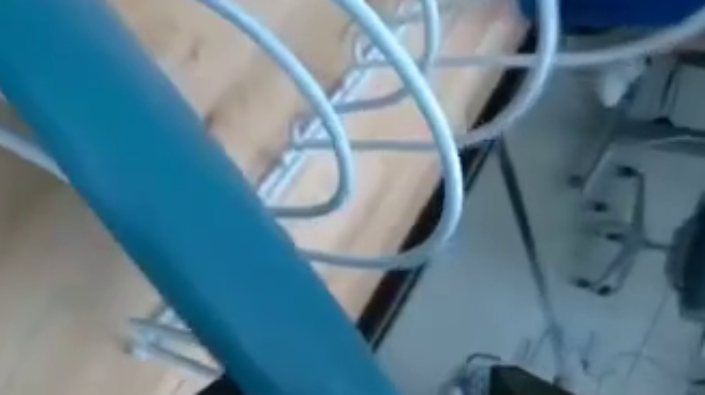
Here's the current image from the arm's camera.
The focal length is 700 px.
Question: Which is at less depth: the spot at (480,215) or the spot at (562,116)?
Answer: spot at (480,215)

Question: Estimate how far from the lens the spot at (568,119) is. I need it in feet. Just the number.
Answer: 9.5

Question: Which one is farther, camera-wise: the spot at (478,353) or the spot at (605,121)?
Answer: spot at (605,121)

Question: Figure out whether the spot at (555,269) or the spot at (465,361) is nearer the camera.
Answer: spot at (465,361)

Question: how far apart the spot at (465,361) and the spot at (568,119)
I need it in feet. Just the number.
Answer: 3.5

